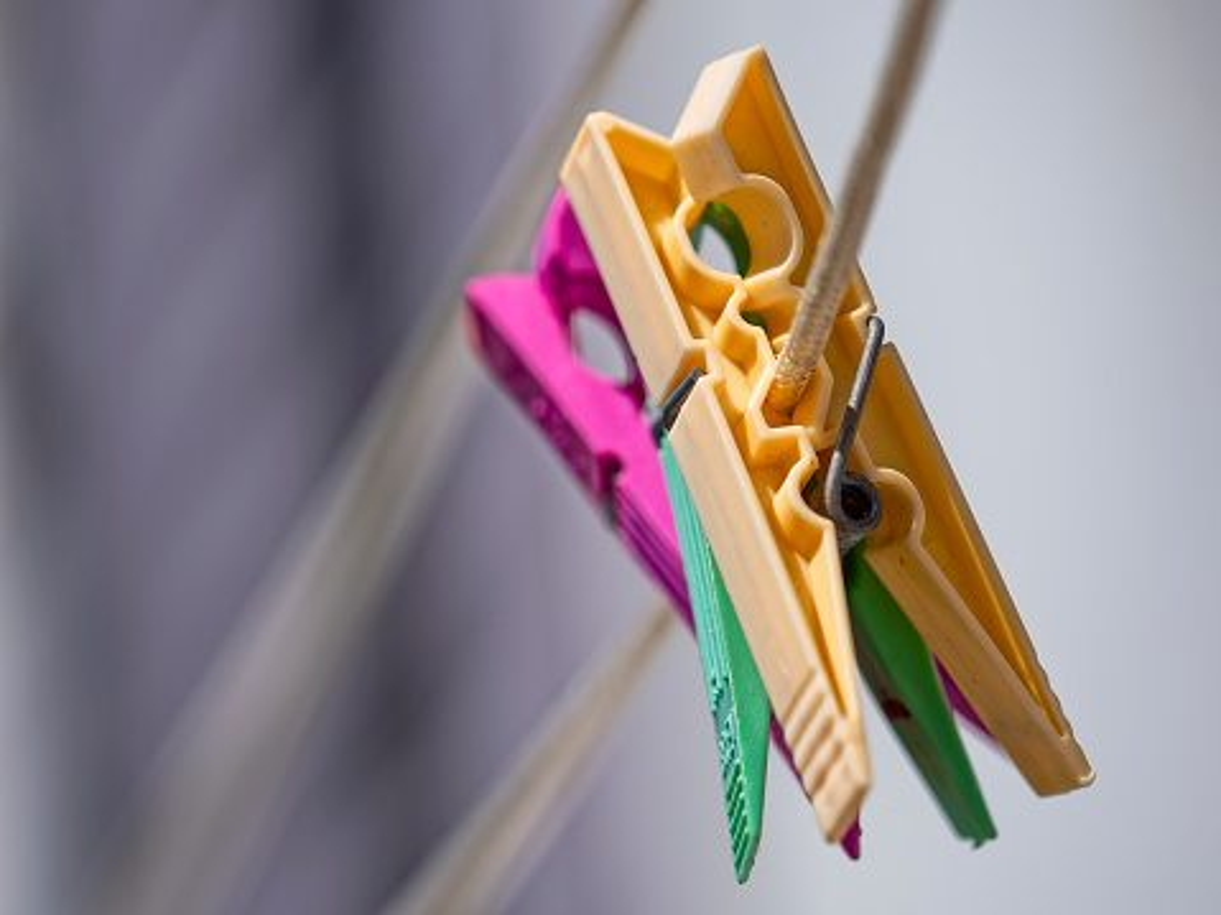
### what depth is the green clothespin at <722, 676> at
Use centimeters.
Close to 21.0cm.

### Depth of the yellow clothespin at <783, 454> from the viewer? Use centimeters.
21.1cm, roughly.

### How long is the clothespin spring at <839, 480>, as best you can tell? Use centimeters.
Roughly 2.1cm.

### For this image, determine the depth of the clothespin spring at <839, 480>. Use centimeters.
Roughly 20.8cm.

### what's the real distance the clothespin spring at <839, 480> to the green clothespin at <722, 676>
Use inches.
Close to 0.8in.

